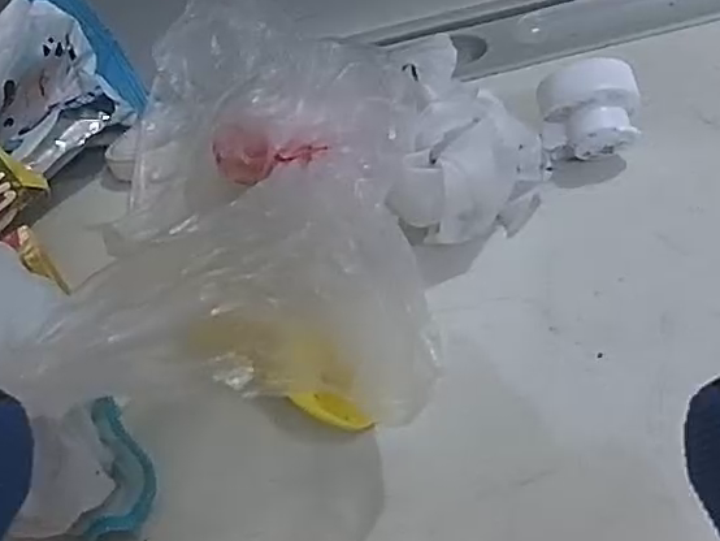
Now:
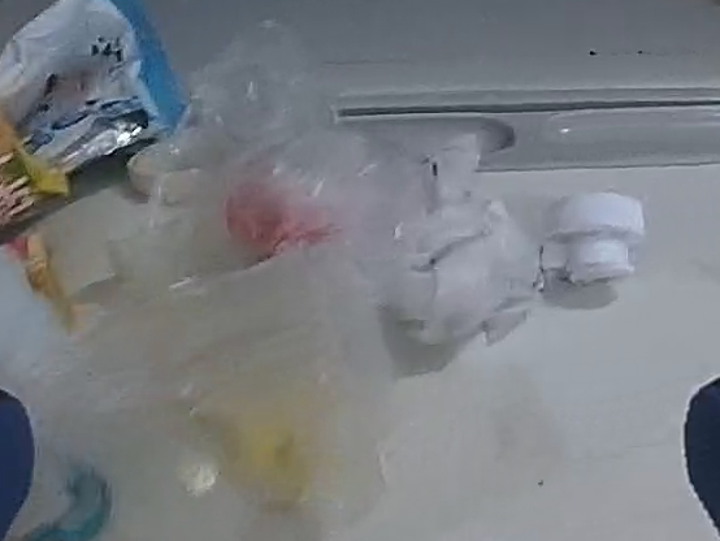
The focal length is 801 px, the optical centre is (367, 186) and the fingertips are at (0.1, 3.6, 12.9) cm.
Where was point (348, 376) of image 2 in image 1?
[375, 289]
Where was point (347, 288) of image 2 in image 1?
[353, 196]
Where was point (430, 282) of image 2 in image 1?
[437, 177]
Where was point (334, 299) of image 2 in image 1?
[342, 211]
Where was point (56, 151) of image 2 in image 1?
[28, 152]
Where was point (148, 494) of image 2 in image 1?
[193, 462]
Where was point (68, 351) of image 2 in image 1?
[73, 309]
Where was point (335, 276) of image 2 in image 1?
[338, 187]
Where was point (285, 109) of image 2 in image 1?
[252, 55]
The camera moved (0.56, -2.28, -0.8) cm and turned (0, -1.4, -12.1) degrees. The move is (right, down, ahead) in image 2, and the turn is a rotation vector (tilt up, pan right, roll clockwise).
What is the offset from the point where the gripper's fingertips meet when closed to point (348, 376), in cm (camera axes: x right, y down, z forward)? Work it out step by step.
In image 1: (375, 289)
Lens distortion: small
Corrected for the turn = (375, 289) rotated by (0, 1.4, 12.1) degrees = (373, 290)
Disparity in y = 290 - 376 = -86 px
Pixels from centre = 290 - 186 = 104 px
Depth = (focal length × move down - pixels from centre × move ahead) / disparity = (801 × (-2.28) - 104 × (-0.8)) / (-86) = (-1826.28 - (-83.2)) / (-86) = -1743.08 / (-86) = 20.3 cm
Right of the camera = (x - centre x) × depth / focal length = (348 - 367) × 20.3 / 801 = -0.5 cm
Down from the camera = (y - centre y) × depth / focal length = (376 - 186) × 20.3 / 801 = 4.8 cm
Offset = (right, down, depth) - fingertips = (-0.5, 4.8, 20.3) - (0.1, 3.6, 12.9) = (-0.6, 1.2, 7.4) cm
Between the fingers? no
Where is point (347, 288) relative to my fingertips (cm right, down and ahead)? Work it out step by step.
In image 1: (353, 196)
Lens distortion: small
Corrected for the turn = (353, 196) rotated by (0, 1.4, 12.1) degrees = (371, 195)
Disparity in y = 195 - 288 = -93 px
Pixels from centre = 195 - 186 = 9 px
Depth = (focal length × move down - pixels from centre × move ahead) / disparity = (801 × (-2.28) - 9 × (-0.8)) / (-93) = (-1826.28 - (-7.2)) / (-93) = -1819.08 / (-93) = 19.6 cm
Right of the camera = (x - centre x) × depth / focal length = (347 - 367) × 19.6 / 801 = -0.5 cm
Down from the camera = (y - centre y) × depth / focal length = (288 - 186) × 19.6 / 801 = 2.5 cm
Offset = (right, down, depth) - fingertips = (-0.5, 2.5, 19.6) - (0.1, 3.6, 12.9) = (-0.6, -1.1, 6.7) cm
Between the fingers? no
